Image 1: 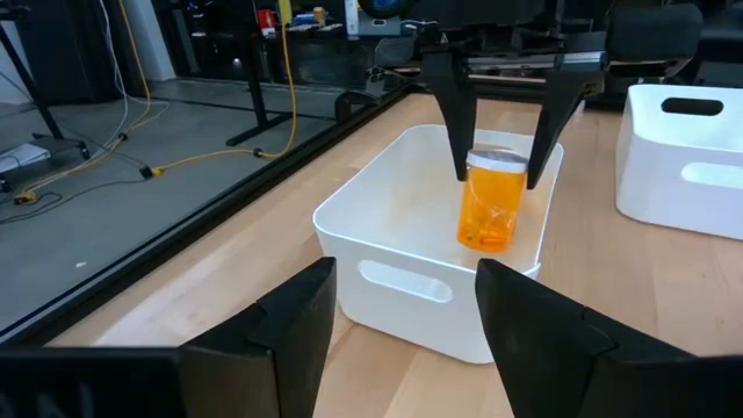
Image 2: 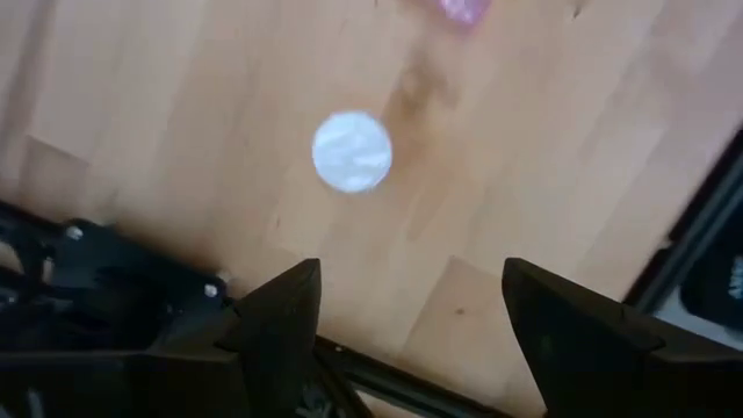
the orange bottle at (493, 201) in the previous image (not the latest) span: 0.074 metres
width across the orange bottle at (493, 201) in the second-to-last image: 0.038 metres
